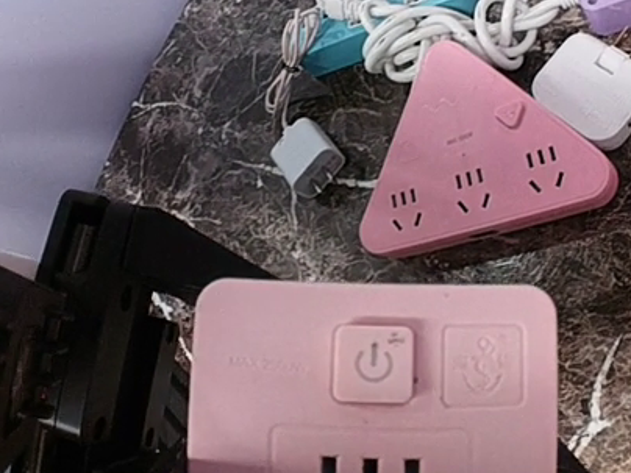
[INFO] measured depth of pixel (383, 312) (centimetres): 8.1
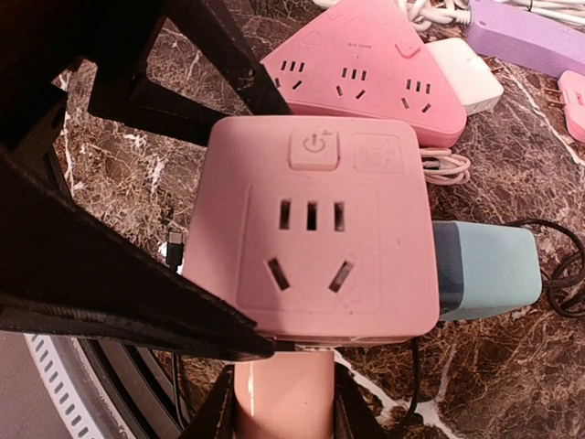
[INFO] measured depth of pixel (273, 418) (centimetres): 6.6
